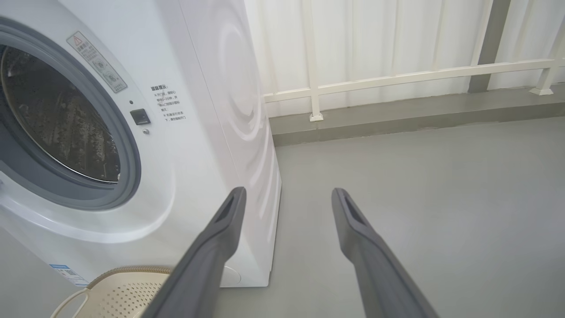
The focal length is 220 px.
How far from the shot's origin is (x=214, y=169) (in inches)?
13.08

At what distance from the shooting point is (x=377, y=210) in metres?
0.698

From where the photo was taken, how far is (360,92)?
4.122 feet

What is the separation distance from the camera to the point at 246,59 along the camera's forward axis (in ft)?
1.772

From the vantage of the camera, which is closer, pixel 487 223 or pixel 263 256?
pixel 263 256

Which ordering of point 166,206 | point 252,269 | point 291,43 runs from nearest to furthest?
point 166,206
point 252,269
point 291,43

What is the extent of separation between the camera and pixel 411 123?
1.055 meters

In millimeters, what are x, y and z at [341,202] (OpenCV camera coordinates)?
(26, 12, 95)

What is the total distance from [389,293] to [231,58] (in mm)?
461

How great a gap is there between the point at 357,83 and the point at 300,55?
32.5 centimetres

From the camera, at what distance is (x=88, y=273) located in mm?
558

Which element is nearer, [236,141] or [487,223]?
[236,141]

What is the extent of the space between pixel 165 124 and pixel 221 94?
106 mm

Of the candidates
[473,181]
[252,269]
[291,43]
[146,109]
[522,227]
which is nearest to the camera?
[146,109]

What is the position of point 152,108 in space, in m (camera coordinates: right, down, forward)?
(-0.167, -0.088, 0.283)

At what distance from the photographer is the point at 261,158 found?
585 millimetres

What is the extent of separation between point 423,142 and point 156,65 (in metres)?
1.068

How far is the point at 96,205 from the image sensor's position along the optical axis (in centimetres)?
42.7

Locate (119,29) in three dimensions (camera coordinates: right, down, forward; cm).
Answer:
(-17.8, -16.2, 23.3)

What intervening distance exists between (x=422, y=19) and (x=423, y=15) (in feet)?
0.051

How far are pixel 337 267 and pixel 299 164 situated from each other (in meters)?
0.536

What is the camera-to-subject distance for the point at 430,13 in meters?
0.931

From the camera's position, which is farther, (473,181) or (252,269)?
(473,181)
